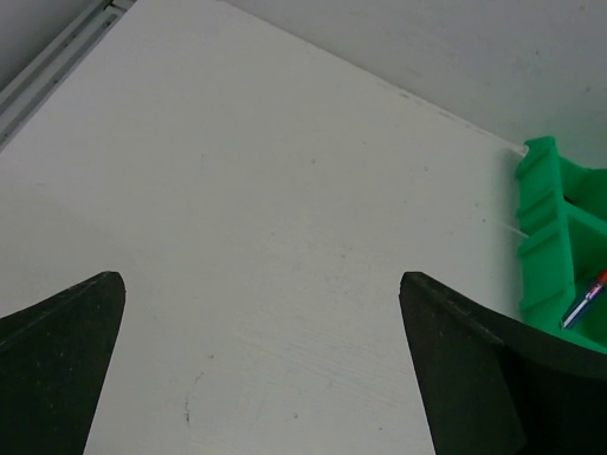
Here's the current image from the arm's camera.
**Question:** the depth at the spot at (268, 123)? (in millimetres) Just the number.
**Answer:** 591

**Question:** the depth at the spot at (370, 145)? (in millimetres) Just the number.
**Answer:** 643

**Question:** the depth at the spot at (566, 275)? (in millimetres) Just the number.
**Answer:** 539

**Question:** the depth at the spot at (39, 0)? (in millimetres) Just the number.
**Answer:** 596

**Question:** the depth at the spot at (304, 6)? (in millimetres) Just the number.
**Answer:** 680

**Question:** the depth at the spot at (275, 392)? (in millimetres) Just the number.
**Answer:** 410

